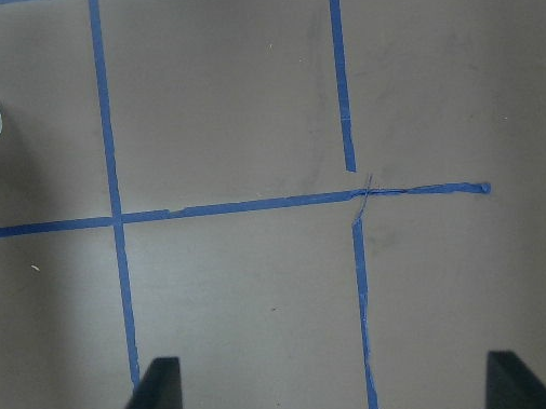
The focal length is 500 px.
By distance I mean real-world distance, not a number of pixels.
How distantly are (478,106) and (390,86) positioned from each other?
0.09m

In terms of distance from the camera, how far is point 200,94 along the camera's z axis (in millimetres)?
509

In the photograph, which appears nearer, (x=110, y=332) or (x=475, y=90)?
(x=475, y=90)

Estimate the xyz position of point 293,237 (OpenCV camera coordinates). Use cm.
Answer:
(2.1, 3.4, 51.4)

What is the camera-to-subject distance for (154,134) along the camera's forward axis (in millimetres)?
516

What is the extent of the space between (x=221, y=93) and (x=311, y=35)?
108 millimetres

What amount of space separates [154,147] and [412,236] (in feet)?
0.91

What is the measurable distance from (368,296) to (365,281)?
0.62 inches

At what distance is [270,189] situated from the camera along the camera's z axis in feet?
1.68

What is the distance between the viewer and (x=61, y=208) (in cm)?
53.0

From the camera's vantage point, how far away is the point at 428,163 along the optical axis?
497mm

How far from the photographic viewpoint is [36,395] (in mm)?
549

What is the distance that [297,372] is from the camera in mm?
526

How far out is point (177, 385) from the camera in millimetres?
147

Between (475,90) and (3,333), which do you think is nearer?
(475,90)

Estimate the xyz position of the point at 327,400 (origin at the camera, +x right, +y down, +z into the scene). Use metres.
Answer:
(0.056, 0.203, 0.526)

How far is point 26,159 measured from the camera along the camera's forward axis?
52.9cm

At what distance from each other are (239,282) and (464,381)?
0.25 m

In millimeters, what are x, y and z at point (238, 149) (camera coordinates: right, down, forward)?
(-35, -56, 511)

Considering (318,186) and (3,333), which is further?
(3,333)

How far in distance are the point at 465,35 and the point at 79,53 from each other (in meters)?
0.39
